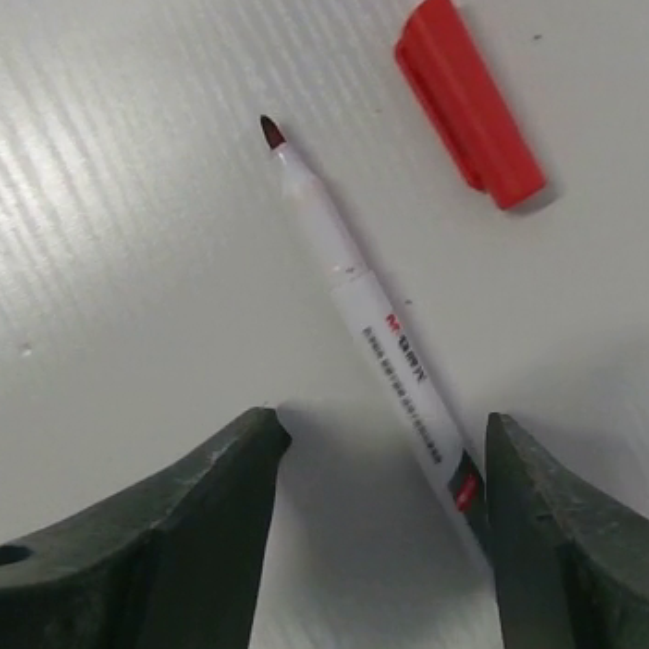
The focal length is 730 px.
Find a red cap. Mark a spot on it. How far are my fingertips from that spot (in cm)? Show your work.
Where the fingertips would meet: pixel (416, 433), depth ≈ 14.9 cm
Red cap: pixel (439, 58), depth ≈ 13.4 cm
Forward = object depth - fingertip depth = 13.4 - 14.9 = -1.5 cm
Right of the fingertips ≈ 0.4 cm
Down from the fingertips ≈ -7.1 cm
Total distance = √(forward² + right² + down²) = √((-1.5)² + 0.4² + (-7.1)²) = 7.3 cm
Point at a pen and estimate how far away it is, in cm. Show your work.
Pixel: (372, 322)
Opposite edges: (266, 116), (488, 539)
Size in pixels = √((488 - 266)² + (539 - 116)²) = 478 px
Real size ≈ 9.8 cm
Distance from the camera = focal length · real size / size in pixels = 730 · 9.8 / 478 = 15.0 cm
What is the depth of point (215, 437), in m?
0.130
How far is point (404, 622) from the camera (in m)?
0.157
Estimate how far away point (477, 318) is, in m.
0.149
